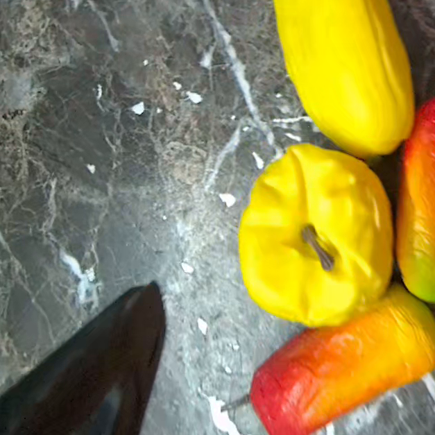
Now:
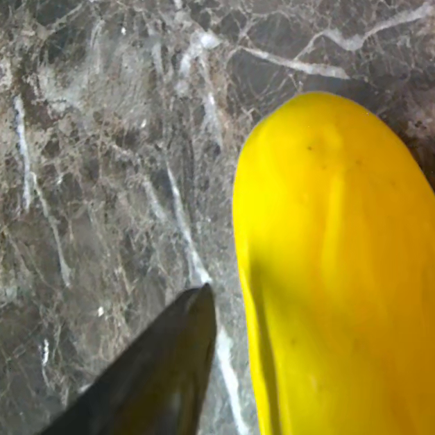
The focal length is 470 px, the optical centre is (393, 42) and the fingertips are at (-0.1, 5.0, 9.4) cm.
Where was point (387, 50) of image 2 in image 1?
out of view
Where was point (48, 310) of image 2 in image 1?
[99, 67]
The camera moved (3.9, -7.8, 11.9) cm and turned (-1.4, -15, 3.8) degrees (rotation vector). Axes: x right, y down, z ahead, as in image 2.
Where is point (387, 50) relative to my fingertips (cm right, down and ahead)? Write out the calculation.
Same point in image 1: out of view, so can't triangulate
Depth by eye ≈ 14.9 cm
Right of the camera = (x − centre x) × depth ÷ focal length = (387 − 393) × 14.9 ÷ 470 = -0.2 cm
Down from the camera = (y − centre y) × depth ÷ focal length = (50 − 42) × 14.9 ÷ 470 = 0.3 cm
From the fingertips = (right, down, depth) − fingertips = (-0.2, 0.3, 14.9) − (-0.1, 5.0, 9.4) = (-0.1, -4.7, 5.5) cm
Between the fingers? no
